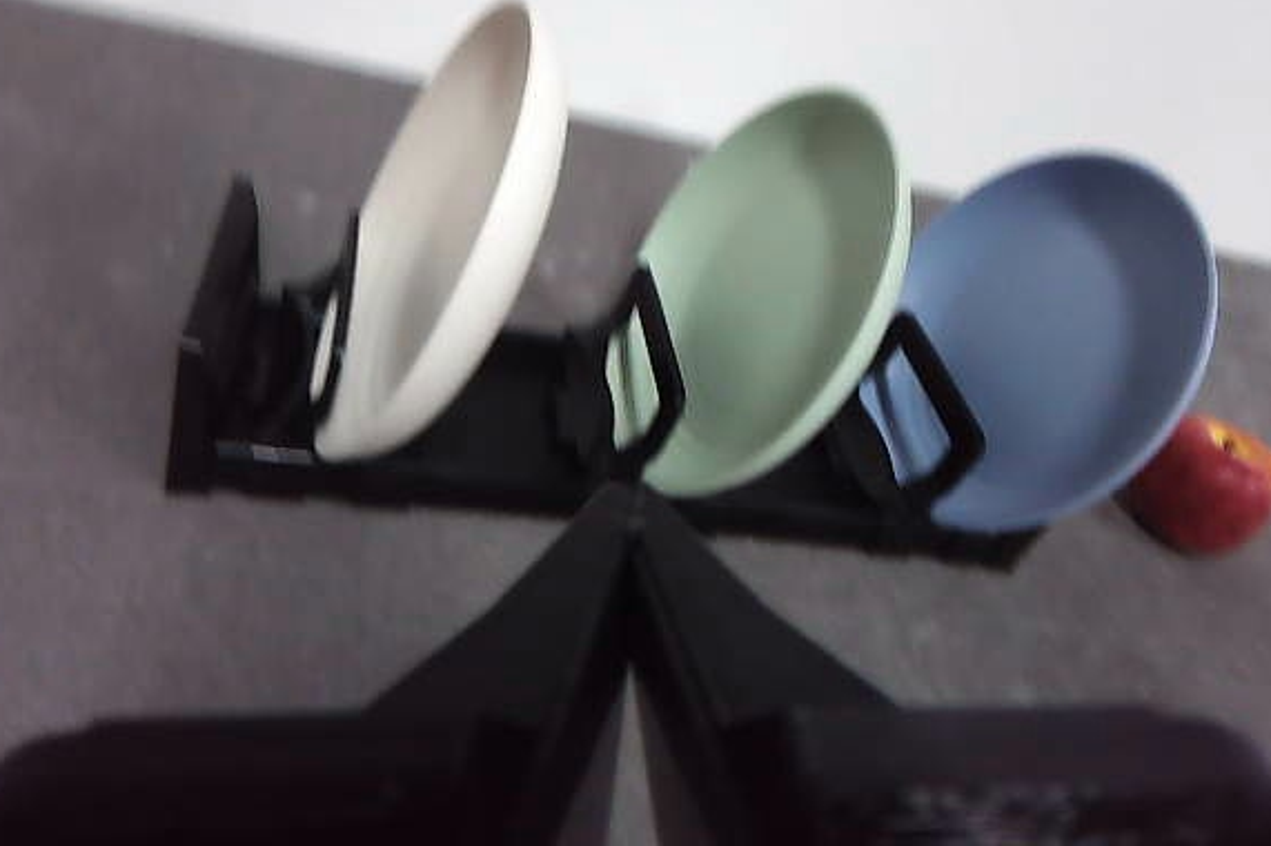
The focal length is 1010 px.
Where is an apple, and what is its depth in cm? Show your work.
Pixel: (1212, 486)
Opposite edges: (1163, 545), (1256, 437)
Span in the image = sqrt((1256 - 1163)^2 + (545 - 437)^2) = 143 px
True span ≈ 7.9 cm
Depth = focal length * true span / span in the image = 1010 * 7.9 / 143 = 55.8 cm
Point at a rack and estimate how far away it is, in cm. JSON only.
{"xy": [524, 433], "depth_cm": 48.2}
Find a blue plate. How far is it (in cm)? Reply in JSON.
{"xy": [1056, 337], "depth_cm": 50.5}
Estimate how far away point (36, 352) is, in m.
0.431
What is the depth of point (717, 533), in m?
0.471
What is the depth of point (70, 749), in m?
0.056
